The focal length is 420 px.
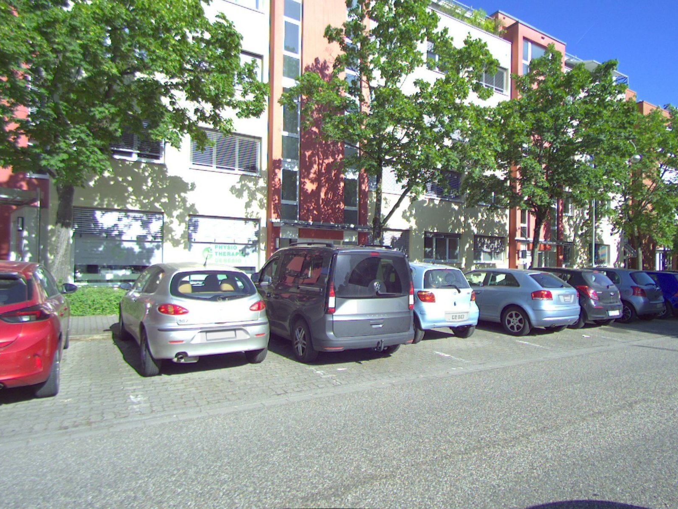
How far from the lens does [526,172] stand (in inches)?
818

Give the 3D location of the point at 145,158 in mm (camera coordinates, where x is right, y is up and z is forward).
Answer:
(-7200, 3428, 15415)

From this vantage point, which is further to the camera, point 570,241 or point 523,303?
point 570,241

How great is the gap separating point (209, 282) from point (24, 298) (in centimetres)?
279

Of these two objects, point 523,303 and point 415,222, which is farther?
point 415,222

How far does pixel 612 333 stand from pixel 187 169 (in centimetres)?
1469

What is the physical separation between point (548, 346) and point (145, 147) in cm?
1471

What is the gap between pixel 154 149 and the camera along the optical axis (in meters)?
15.8

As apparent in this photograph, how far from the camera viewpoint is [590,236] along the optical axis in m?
31.5

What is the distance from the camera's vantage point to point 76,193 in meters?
14.3

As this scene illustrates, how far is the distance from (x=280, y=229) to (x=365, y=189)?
200 inches

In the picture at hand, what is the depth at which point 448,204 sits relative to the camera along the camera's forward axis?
23.7 meters

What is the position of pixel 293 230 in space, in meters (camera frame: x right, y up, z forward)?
(-2.00, 1.01, 18.29)

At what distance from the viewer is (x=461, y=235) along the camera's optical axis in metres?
24.3

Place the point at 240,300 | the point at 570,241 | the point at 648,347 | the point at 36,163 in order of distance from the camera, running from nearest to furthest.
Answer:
the point at 240,300
the point at 648,347
the point at 36,163
the point at 570,241

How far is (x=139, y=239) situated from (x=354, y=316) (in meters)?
12.2

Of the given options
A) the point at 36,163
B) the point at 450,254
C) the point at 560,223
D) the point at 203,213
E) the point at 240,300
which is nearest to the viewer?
the point at 240,300

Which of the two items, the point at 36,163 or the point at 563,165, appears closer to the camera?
the point at 36,163

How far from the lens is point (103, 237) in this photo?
1493 cm

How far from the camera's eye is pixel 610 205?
93.1ft

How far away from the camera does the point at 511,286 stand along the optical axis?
943cm

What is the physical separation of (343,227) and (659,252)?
3129 centimetres

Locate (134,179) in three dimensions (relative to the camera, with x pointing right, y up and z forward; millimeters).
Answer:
(-7509, 2655, 15239)
